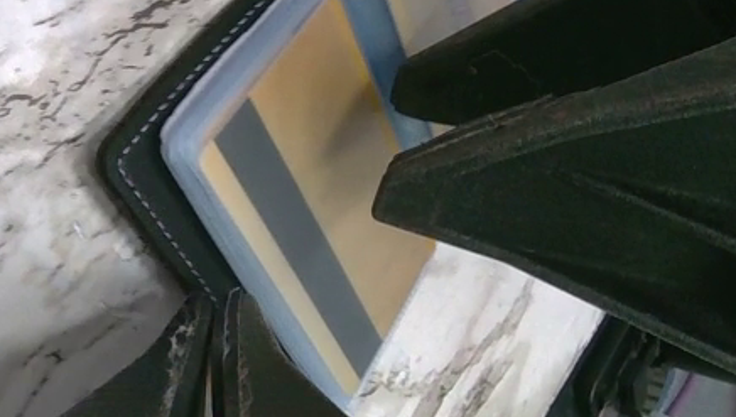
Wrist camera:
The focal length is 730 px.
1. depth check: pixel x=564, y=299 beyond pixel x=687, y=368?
nope
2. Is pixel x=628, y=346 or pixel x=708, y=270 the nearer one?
pixel x=708, y=270
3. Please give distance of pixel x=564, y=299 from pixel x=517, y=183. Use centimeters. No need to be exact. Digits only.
21
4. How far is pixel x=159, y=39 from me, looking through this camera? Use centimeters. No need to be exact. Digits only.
14
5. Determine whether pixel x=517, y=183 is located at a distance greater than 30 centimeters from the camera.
nope
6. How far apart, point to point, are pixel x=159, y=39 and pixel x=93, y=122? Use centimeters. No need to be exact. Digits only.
2
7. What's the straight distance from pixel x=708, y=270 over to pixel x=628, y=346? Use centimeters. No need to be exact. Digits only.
27
